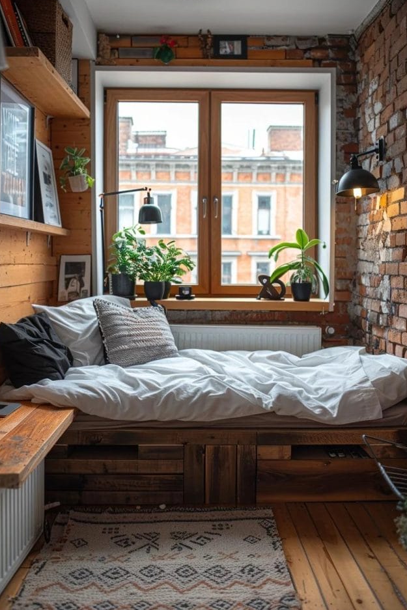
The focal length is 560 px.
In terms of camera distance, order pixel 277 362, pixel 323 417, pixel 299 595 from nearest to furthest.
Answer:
pixel 299 595, pixel 323 417, pixel 277 362

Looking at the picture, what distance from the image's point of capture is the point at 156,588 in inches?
77.7

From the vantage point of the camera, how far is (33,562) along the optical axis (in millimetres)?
2132

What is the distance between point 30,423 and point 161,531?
0.74 meters

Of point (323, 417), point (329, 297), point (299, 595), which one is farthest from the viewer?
point (329, 297)

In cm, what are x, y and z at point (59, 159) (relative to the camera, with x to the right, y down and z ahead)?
(-98, -100, 379)

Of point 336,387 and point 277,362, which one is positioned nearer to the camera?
point 336,387

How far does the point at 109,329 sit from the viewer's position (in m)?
3.18

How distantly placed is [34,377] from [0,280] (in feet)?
1.74

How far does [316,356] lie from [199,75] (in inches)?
82.1

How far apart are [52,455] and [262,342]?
1.70 metres

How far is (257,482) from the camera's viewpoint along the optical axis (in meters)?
2.64

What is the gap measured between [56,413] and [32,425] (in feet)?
0.71

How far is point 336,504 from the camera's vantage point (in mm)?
2662

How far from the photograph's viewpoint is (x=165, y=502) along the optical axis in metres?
2.63

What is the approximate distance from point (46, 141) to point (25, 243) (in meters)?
0.90

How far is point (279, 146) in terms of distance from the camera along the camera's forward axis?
414 centimetres

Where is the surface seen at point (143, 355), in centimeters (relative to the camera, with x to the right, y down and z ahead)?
(-34, 28, 317)

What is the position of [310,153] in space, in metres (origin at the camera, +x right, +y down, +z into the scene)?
(0.79, -1.12, 4.12)

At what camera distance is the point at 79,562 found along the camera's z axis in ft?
6.98

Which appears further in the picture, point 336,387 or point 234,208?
point 234,208

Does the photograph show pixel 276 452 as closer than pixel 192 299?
Yes

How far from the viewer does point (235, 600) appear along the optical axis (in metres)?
1.90
